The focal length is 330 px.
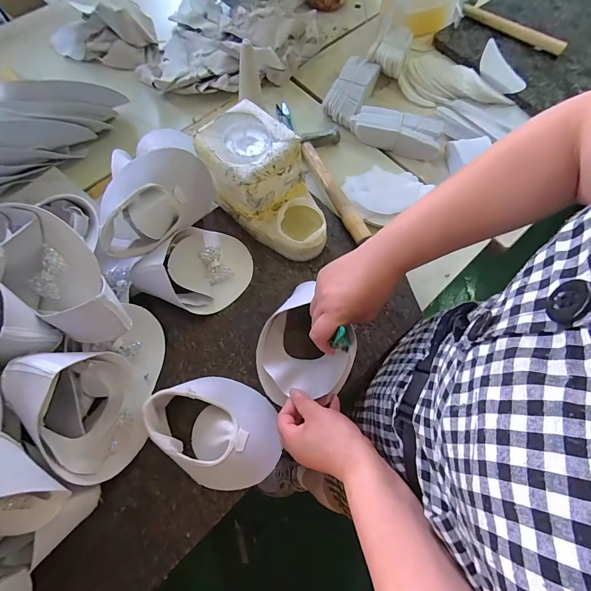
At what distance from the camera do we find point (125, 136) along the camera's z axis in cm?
61.9

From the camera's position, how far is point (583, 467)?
0.13m

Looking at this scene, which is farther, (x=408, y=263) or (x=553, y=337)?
(x=408, y=263)

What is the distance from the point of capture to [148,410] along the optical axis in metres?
0.38

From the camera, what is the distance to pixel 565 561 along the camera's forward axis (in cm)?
12.3

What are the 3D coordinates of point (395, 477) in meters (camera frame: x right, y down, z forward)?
(0.095, 0.172, 0.315)

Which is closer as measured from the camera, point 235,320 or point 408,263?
point 408,263

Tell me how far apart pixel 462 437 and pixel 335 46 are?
78.5 cm

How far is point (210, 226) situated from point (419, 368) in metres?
0.37

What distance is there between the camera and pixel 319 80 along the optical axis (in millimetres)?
684

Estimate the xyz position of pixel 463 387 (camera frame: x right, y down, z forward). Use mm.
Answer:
(108, 59, 212)

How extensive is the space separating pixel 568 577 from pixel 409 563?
0.16 metres

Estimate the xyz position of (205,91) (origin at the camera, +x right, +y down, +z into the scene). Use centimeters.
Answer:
(-16.6, -37.4, 61.0)

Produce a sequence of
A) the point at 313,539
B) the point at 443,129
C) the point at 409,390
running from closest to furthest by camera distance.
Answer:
the point at 409,390 < the point at 443,129 < the point at 313,539

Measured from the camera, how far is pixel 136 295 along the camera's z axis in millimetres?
453

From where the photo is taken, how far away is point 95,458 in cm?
35.9

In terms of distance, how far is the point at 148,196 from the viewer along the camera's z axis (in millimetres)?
420

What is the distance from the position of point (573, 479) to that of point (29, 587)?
483 mm

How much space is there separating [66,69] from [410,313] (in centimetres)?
79.0

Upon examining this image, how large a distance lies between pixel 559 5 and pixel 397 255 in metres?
0.81

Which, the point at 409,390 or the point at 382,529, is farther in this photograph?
the point at 409,390

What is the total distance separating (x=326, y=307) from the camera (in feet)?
1.14

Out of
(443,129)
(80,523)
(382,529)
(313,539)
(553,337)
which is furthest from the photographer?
(313,539)
